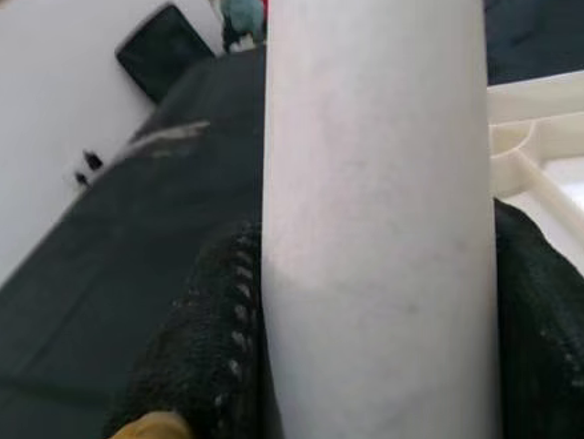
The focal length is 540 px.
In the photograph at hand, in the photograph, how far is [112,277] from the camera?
517 millimetres

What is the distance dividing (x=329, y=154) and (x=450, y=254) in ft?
0.064

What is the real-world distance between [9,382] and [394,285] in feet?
1.572

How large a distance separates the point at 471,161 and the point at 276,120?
27 mm

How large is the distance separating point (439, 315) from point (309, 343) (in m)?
0.016

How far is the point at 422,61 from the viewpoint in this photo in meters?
0.067

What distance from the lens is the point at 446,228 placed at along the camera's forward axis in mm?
65

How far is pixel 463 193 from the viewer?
67 mm

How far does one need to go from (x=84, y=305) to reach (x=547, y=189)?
0.401 m

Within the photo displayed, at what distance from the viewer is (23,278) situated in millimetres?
584

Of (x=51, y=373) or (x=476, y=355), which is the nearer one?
(x=476, y=355)

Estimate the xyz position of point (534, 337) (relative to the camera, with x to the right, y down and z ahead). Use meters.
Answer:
(0.028, 0.014, 0.062)

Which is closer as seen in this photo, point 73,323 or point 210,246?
point 210,246

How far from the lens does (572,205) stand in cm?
31.7

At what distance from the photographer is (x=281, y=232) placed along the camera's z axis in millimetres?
71

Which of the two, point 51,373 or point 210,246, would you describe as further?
point 51,373

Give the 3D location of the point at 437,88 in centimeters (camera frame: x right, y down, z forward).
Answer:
(1.8, -1.6, 6.7)

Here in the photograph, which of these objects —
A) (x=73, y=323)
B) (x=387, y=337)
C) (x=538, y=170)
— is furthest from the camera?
(x=73, y=323)

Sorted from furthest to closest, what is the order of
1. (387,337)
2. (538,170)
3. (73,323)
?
(73,323) → (538,170) → (387,337)

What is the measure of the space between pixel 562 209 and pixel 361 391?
1.000 ft

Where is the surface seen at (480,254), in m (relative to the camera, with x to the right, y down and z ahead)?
(0.024, 0.004, 0.068)

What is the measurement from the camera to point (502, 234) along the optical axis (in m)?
0.076

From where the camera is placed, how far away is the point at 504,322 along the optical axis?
0.225ft
